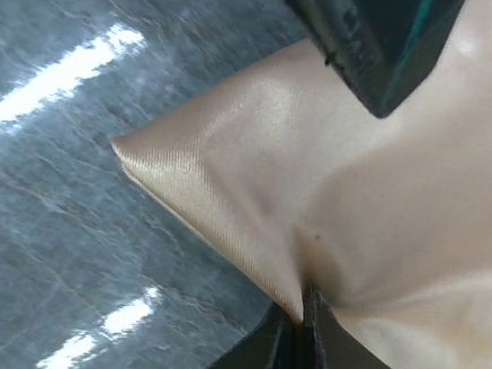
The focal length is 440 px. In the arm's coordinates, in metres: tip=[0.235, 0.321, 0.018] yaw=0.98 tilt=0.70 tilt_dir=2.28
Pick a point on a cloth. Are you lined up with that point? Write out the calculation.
Cloth: pixel (479, 232)
Going straight down, the gripper lands at: (297, 297)
Error right in the image ≈ 0.066 m
Error up in the image ≈ 0.022 m
Image right, in the arm's axes = (cos(yaw), sin(yaw)) = (cos(0.98), sin(0.98)) = (0.557, 0.830)
Image up, in the arm's axes = (-sin(yaw), cos(yaw)) = (-0.830, 0.557)
Move = error right × image right + error up × image up = 0.066 × (0.557, 0.830) + 0.022 × (-0.830, 0.557) = (0.019, 0.067) m
New position = tip + move = (0.235, 0.321) + (0.019, 0.067) = (0.254, 0.388) m
Length of the move = √(0.019² + 0.067²) = 0.070 m
Lined up (within 0.02 m)? 0.070 ≥ 0.02, so no
